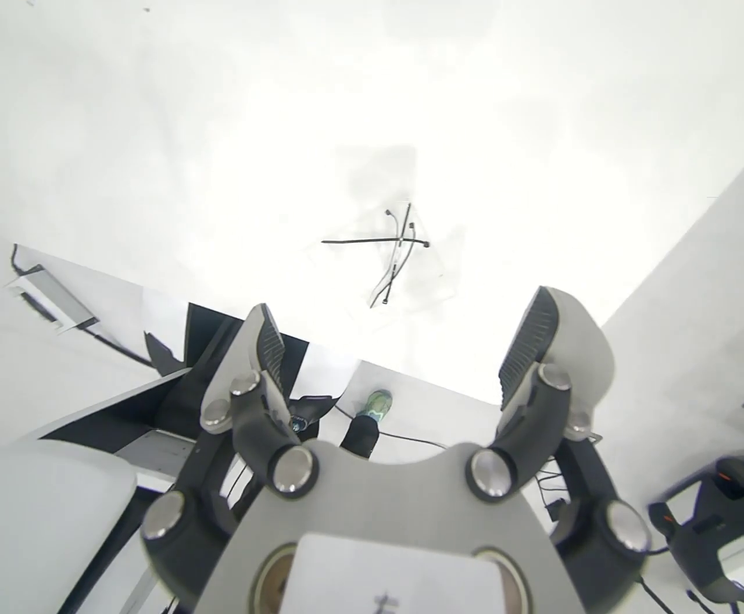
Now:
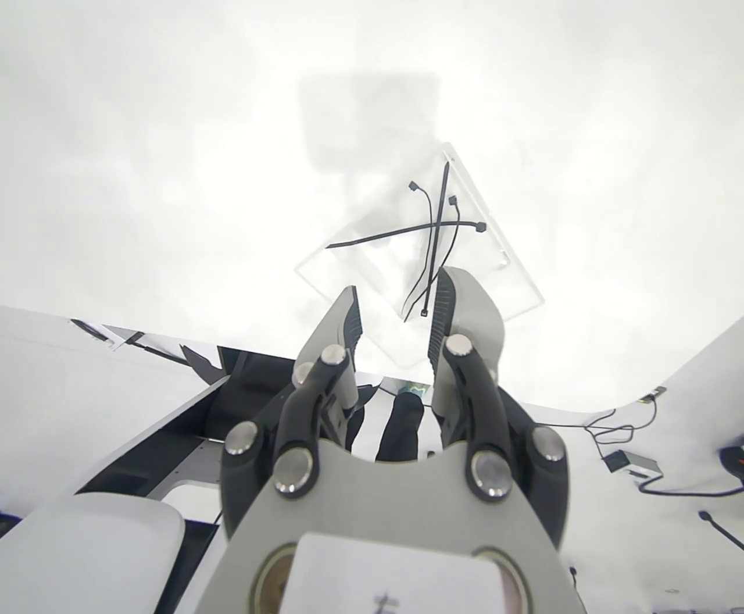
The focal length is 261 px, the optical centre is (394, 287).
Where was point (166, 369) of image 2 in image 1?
[112, 359]
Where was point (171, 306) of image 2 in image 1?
[189, 271]
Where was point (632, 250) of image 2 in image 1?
[521, 276]
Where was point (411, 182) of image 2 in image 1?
[387, 210]
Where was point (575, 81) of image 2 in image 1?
[483, 171]
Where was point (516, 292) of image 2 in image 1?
[450, 295]
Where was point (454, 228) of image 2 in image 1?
[410, 243]
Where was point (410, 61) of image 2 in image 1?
[393, 143]
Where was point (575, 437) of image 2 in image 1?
hidden
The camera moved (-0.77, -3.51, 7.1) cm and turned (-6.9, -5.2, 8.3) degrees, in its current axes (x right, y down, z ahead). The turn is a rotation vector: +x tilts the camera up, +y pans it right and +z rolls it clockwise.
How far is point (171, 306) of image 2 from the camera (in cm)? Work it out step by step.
In image 1: (189, 271)
Lens distortion: small
Without the rotation = (189, 271) rotated by (6.9, 5.2, -8.3) degrees = (221, 268)
Disparity in x = 221 - 171 = 50 px
Pixels from centre = 221 - 394 = -173 px
Depth = (focal length × move right - pixels from centre × move ahead) / disparity = (261 × (-0.77) - (-173) × 7.1) / 50 = (-200.97 - (-1228.3)) / 50 = 1027.33 / 50 = 20.5 cm
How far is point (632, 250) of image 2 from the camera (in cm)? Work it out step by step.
In image 1: (521, 276)
Lens distortion: small
Without the rotation = (521, 276) rotated by (6.9, 5.2, -8.3) degrees = (549, 222)
Disparity in x = 549 - 632 = -83 px
Pixels from centre = 549 - 394 = 155 px
Depth = (focal length × move right - pixels from centre × move ahead) / disparity = (261 × (-0.77) - 155 × 7.1) / (-83) = (-200.97 - 1100.5) / (-83) = -1301.47 / (-83) = 15.7 cm
